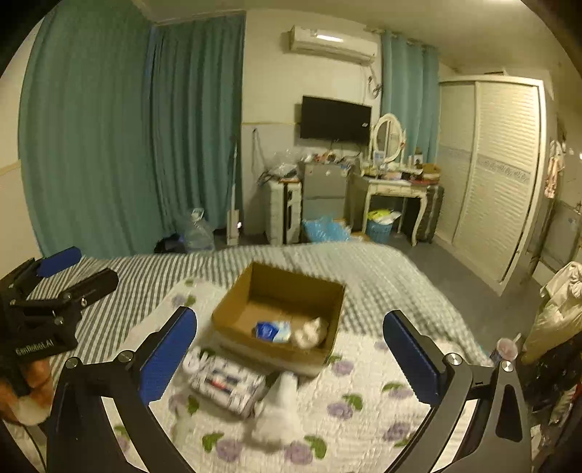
how about the surface at column 341, row 333, is it farther than 1 m from the camera
(A) No
(B) Yes
=> (A)
depth from camera for the surface at column 449, row 295
(A) 0.773 m
(B) 1.452 m
=> (B)
Tell me how much more distant the surface at column 157, row 133 is than the surface at column 283, row 301.
(A) 1.616 m
(B) 3.232 m
(C) 2.286 m
(D) 1.143 m
=> (D)
What's the distance to the surface at column 238, row 368 from the camera position?
(A) 0.243 m
(B) 0.347 m
(C) 0.170 m
(D) 0.119 m
=> (B)
